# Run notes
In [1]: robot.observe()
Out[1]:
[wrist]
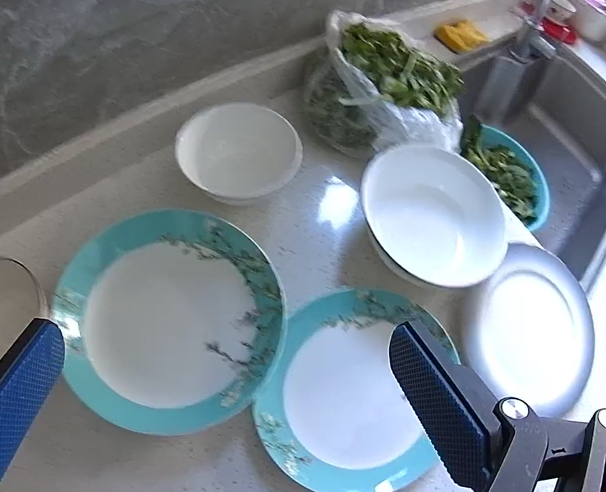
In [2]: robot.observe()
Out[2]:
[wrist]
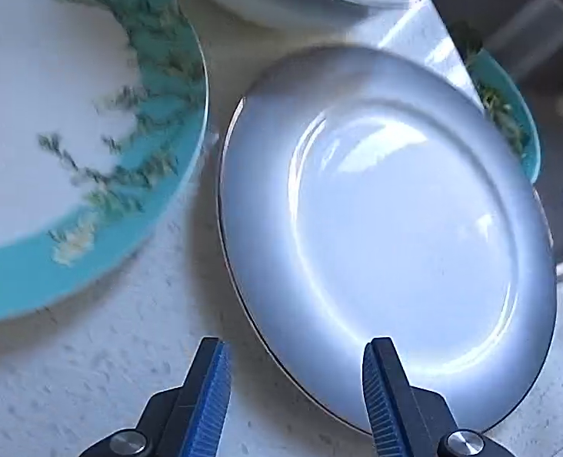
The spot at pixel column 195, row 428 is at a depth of 7.7cm.
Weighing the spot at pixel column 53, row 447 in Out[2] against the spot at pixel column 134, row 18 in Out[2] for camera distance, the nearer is the spot at pixel column 53, row 447 in Out[2].
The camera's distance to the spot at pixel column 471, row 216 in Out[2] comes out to 22.5cm.
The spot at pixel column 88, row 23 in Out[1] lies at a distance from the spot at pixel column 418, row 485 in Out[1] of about 48.4cm.
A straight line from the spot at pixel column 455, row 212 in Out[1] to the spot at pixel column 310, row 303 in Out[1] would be 19.1cm long.
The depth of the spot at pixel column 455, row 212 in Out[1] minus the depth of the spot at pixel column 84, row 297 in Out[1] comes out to 9.0cm.
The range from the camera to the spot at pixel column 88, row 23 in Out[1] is 25.6cm.
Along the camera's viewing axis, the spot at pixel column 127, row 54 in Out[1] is 30.6cm out.
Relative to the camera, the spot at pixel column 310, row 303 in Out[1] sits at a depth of 34.0cm.
